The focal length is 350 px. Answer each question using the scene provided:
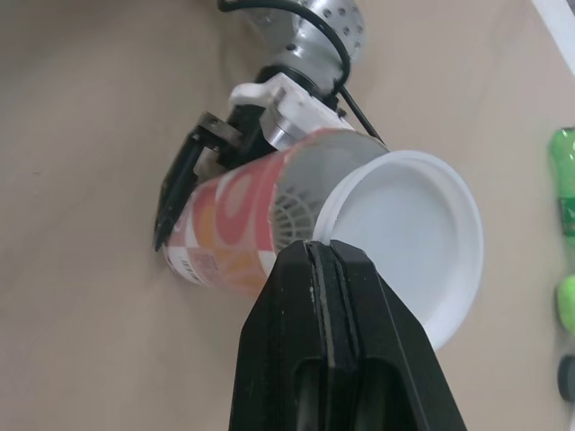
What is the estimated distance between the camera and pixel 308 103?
173mm

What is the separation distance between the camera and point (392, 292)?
7.2 cm

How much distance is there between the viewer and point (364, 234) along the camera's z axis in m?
0.115

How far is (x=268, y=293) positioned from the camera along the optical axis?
0.236 feet

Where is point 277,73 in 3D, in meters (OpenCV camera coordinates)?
(-0.007, -0.091, 0.223)

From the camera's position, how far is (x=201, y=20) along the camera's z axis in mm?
242

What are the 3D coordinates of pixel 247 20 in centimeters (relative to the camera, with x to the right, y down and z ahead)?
(-2.9, -13.9, 24.8)

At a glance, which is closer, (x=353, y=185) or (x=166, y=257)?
(x=353, y=185)

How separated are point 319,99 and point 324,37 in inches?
1.49

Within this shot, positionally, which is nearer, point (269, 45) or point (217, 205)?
point (217, 205)

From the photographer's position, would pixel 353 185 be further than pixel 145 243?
No

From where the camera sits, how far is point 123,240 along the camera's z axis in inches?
8.00

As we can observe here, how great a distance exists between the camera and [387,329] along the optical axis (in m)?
0.062

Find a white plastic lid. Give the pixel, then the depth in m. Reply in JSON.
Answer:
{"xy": [413, 233], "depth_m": 0.119}

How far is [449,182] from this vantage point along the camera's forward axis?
0.372ft

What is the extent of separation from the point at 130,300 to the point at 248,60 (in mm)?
183

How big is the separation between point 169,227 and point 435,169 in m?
0.148

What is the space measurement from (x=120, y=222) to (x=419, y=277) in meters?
0.164
